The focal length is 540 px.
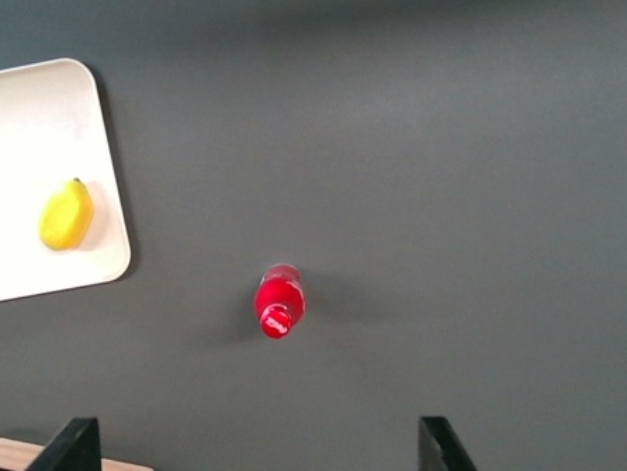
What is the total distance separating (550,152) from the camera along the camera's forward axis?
66.6 cm

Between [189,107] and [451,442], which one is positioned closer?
[451,442]

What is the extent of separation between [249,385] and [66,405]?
230 mm

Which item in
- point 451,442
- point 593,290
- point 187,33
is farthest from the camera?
point 593,290

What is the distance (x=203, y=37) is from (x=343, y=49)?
0.166 metres

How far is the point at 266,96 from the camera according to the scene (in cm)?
64.1

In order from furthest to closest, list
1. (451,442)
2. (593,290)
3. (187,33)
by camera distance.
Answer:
(593,290), (187,33), (451,442)

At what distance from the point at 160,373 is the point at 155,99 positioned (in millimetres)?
334

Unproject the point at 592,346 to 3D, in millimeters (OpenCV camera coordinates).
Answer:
(349, 139, 690)

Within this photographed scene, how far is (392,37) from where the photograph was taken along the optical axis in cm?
64.4

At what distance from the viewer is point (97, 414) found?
661 mm

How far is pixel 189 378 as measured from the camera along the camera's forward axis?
66.4 centimetres

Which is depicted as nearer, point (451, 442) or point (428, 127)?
point (451, 442)

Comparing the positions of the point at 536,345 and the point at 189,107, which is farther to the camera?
the point at 536,345

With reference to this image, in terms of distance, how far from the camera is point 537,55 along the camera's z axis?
0.655 m

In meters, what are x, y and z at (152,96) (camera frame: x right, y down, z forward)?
(-0.191, -0.165, 0.633)

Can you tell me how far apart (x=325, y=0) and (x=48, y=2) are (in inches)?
12.75

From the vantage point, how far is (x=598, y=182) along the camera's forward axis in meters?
0.673

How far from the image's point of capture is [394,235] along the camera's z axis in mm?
664

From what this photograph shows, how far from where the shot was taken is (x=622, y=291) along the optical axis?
686 mm

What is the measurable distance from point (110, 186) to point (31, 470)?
22.47 inches

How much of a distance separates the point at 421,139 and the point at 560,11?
0.222 m

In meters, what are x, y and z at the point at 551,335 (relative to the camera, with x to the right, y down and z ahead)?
(0.296, 0.125, 0.686)
